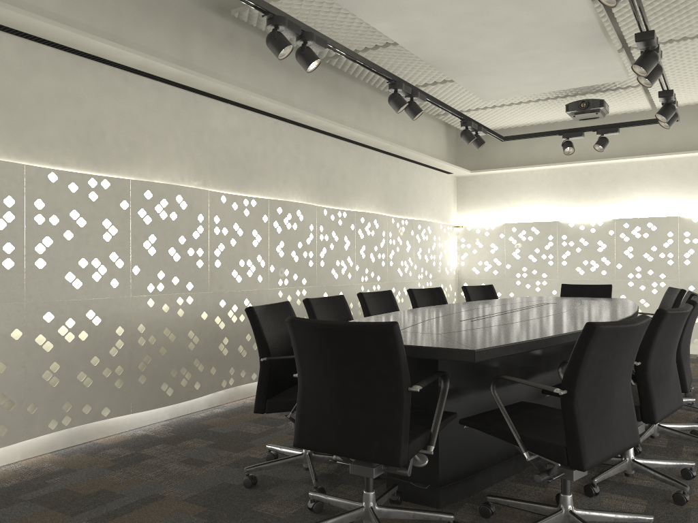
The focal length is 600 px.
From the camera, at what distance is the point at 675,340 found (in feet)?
8.02

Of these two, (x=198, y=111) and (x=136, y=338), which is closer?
(x=136, y=338)

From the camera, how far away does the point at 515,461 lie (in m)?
2.66

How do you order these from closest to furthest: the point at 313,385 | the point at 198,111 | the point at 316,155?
the point at 313,385 → the point at 198,111 → the point at 316,155

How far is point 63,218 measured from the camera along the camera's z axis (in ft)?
9.90

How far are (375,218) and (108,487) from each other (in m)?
3.62

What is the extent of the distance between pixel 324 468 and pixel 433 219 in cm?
456

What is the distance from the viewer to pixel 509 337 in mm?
2236

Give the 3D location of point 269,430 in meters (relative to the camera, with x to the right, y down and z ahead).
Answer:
(-0.44, 0.95, 3.38)

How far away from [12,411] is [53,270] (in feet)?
2.22

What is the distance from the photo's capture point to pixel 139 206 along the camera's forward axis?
340cm

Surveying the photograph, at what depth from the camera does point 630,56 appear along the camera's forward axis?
5085mm

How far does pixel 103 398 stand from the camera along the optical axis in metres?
3.21

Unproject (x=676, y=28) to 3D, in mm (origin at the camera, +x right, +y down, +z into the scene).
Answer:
(2181, -1555, 4026)

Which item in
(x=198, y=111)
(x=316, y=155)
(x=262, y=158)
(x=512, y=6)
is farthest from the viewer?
(x=316, y=155)

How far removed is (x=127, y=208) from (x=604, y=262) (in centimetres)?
507

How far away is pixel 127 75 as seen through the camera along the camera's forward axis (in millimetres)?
3413

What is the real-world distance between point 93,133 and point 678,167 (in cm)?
566

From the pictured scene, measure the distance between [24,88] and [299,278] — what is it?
2349mm

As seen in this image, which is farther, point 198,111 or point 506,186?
point 506,186

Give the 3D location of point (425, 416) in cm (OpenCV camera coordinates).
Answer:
(27, 55, 215)

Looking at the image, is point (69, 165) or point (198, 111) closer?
point (69, 165)

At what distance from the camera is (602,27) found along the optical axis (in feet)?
10.4
